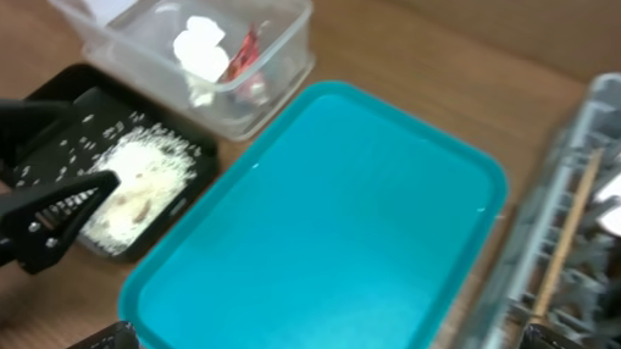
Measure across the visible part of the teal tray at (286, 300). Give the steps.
Actual size ≈ 30.3 cm
Edges: (199, 201), (437, 328)
Size in pixels = √((437 - 199)² + (328 - 201)²) = 270 px
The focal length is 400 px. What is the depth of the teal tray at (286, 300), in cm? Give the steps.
Distance from the camera = focal length × actual size / size in pixels = 400 × 30.3 / 270 = 44.9 cm
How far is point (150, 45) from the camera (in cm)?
60.9
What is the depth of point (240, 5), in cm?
58.5
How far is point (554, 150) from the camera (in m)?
0.467
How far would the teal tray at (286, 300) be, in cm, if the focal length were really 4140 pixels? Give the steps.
Distance from the camera = focal length × actual size / size in pixels = 4140 × 30.3 / 270 = 464.6 cm
